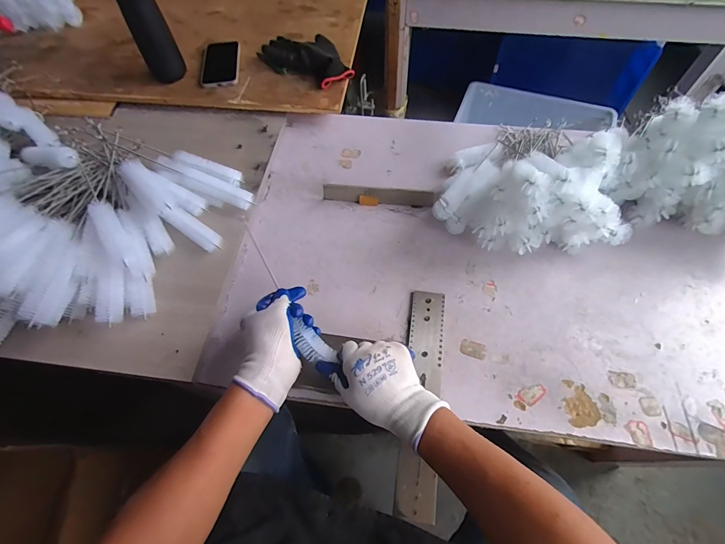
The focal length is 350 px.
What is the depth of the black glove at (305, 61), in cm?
75.9
